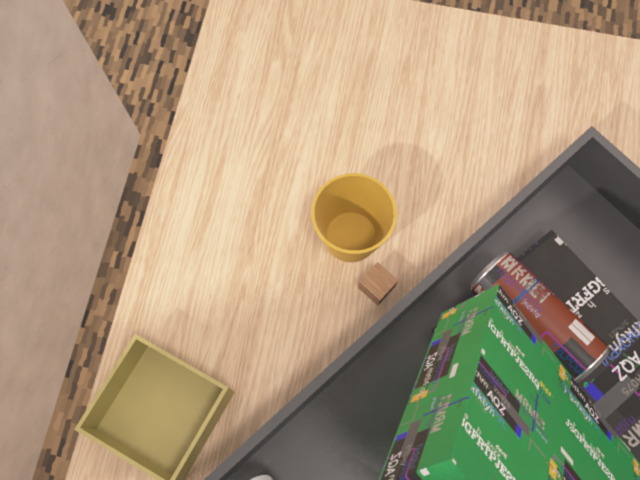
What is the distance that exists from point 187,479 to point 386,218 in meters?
0.328

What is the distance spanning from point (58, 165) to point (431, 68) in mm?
641

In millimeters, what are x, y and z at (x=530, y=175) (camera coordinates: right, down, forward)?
(238, -73, 764)

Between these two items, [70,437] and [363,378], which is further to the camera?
[70,437]

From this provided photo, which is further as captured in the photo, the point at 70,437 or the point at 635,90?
the point at 70,437

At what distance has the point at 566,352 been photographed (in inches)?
24.53

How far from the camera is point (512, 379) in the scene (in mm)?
469

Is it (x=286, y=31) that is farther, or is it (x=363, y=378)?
(x=286, y=31)

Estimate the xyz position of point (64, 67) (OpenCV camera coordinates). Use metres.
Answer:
(-0.401, -0.271, 1.061)

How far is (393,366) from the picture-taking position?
69.8 cm

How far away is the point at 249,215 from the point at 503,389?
1.250 ft

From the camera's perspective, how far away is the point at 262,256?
2.417 ft

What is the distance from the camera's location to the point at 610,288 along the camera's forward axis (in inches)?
28.40

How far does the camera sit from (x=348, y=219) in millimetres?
745

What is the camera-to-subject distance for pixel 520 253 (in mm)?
733

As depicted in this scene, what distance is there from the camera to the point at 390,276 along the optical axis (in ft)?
2.296

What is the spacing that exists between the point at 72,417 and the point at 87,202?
407mm
